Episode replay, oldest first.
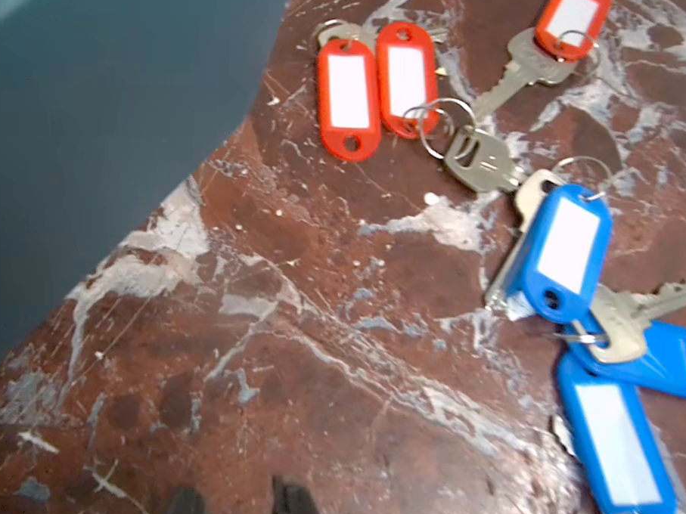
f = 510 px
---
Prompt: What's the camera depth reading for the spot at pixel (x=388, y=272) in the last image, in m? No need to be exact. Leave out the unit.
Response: 0.18

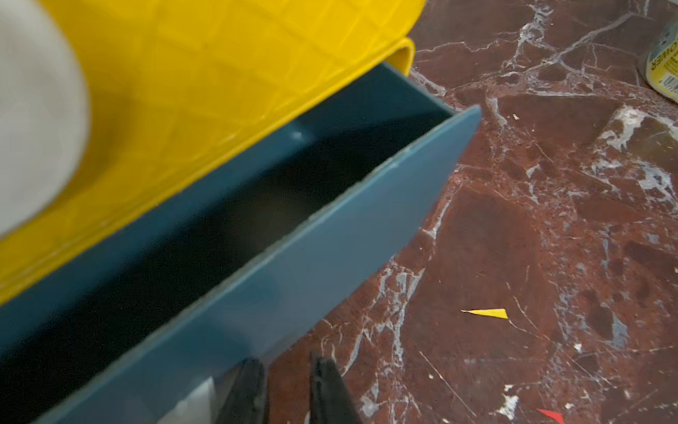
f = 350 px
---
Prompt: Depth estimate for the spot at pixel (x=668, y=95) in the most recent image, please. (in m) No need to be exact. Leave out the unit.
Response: 0.32

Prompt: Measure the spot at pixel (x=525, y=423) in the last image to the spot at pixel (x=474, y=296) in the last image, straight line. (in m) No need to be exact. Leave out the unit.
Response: 0.06

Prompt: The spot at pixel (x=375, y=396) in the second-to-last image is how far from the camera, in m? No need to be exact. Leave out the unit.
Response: 0.16

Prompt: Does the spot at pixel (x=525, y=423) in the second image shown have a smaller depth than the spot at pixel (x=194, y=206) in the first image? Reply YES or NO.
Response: NO

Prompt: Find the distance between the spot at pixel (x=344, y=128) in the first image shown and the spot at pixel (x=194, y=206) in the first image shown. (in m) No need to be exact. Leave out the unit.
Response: 0.06

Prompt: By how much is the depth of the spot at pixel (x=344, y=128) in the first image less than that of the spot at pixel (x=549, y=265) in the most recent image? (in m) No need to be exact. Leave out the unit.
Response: 0.05

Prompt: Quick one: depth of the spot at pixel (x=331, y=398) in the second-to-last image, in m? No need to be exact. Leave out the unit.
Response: 0.16

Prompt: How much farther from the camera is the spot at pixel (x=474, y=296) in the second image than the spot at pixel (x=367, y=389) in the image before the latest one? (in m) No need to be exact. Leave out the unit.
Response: 0.06

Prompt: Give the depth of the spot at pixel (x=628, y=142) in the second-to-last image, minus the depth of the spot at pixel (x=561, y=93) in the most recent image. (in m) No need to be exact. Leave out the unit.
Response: -0.10

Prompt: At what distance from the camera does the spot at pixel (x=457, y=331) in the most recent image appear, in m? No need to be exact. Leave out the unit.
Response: 0.21

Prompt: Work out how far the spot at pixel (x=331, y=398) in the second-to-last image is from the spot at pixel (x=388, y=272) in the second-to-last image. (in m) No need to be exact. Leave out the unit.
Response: 0.04

